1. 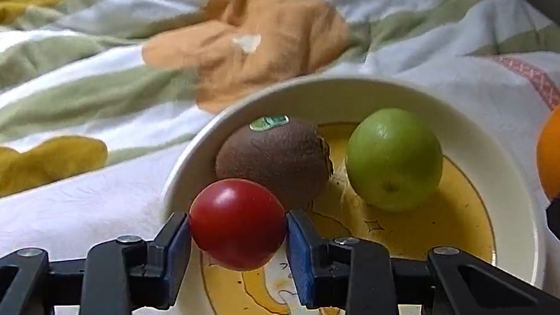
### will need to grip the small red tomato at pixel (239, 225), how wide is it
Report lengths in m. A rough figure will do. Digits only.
0.03

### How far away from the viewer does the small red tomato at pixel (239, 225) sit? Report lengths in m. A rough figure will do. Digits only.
0.14

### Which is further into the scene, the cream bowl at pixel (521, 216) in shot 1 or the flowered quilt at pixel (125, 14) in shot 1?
flowered quilt

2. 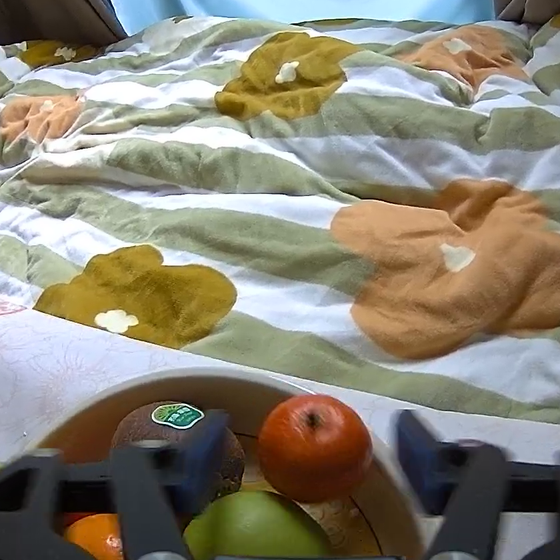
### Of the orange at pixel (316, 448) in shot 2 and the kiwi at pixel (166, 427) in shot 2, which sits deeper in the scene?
kiwi

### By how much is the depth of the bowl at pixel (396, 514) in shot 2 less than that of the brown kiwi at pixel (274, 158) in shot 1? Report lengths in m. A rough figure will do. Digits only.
0.07

